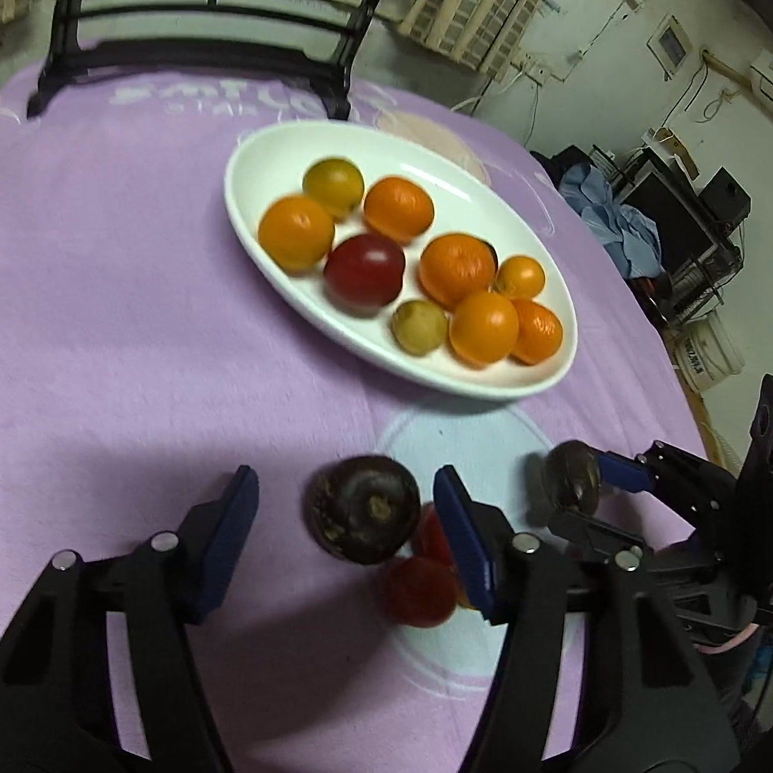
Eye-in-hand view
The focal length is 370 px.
Question: Turn the image a quarter turn anticlockwise: which of the dark purple-brown fruit seen at (361, 505) or the red fruit seen at (364, 269) is then nearer the right-hand edge? Return JSON.
Answer: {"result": "the dark purple-brown fruit"}

Question: If the robot turned its wrist camera as little as possible so that the white plate seen at (268, 165) just slipped out of view, would it turn right or left? Return JSON.
Answer: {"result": "right"}

